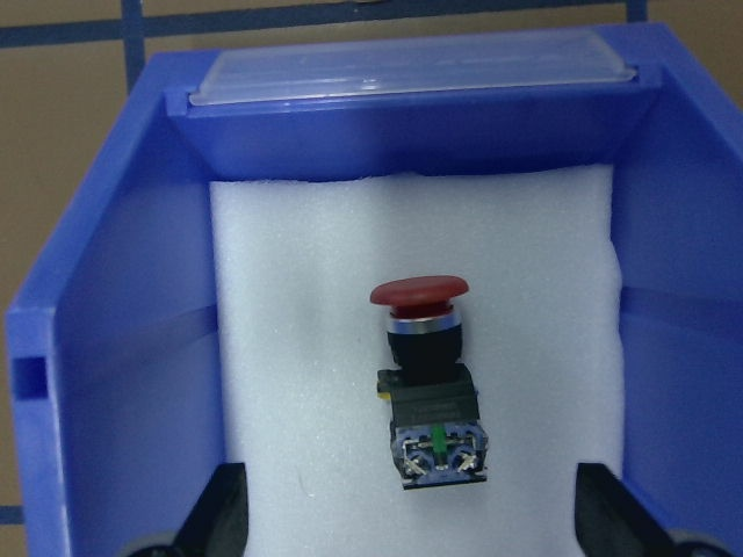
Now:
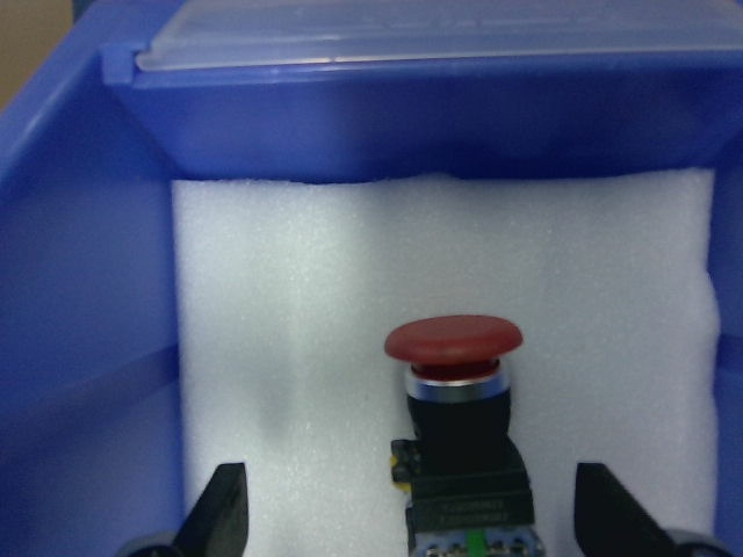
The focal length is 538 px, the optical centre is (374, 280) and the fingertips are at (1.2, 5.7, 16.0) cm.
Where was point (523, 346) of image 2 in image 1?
[471, 295]
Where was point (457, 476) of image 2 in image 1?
[423, 386]
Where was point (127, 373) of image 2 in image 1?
[179, 322]
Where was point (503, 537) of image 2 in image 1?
[457, 430]
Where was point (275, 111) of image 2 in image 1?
[287, 132]
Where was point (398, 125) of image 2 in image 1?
[376, 139]
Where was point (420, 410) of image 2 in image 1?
[396, 341]
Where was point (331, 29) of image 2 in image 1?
[325, 74]
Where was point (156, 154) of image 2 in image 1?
[199, 164]
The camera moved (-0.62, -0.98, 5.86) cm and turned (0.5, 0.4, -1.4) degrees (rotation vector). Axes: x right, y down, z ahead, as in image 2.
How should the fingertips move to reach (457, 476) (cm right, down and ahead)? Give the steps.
Match in image 1: (423, 386)
Lens distortion: small
Corrected for the turn = (423, 386) rotated by (-0.5, -0.4, 1.4) degrees = (417, 392)
Parallax in y = 392 - 476 = -84 px
Pixels from centre = 392 - 280 = 112 px
Depth = (focal length * move down - pixels from centre * move ahead) / parallax = (538 * (-0.98) - 112 * 5.86) / (-84) = (-527.24 - 656.32) / (-84) = -1183.56 / (-84) = 14.1 cm
Right of the camera = (x - centre x) * depth / focal length = (457 - 374) * 14.1 / 538 = 2.2 cm
Down from the camera = (y - centre y) * depth / focal length = (476 - 280) * 14.1 / 538 = 5.1 cm
From the fingertips = (right, down, depth) - fingertips = (2.2, 5.1, 14.1) - (1.2, 5.7, 16.0) = (1.0, -0.6, -1.9) cm
Is that point where the fingertips would close? yes
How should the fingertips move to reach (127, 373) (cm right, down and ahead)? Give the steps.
Match in image 1: (179, 322)
Lens distortion: small
Corrected for the turn = (179, 322) rotated by (-0.5, -0.4, 1.4) degrees = (174, 322)
Parallax in y = 322 - 373 = -51 px
Pixels from centre = 322 - 280 = 42 px
Depth = (focal length * move down - pixels from centre * move ahead) / parallax = (538 * (-0.98) - 42 * 5.86) / (-51) = (-527.24 - 246.12) / (-51) = -773.36 / (-51) = 15.2 cm
Right of the camera = (x - centre x) * depth / focal length = (127 - 374) * 15.2 / 538 = -7.0 cm
Down from the camera = (y - centre y) * depth / focal length = (373 - 280) * 15.2 / 538 = 2.6 cm
From the fingertips = (right, down, depth) - fingertips = (-7.0, 2.6, 15.2) - (1.2, 5.7, 16.0) = (-8.2, -3.1, -0.8) cm
Is that point where the fingertips would close? no
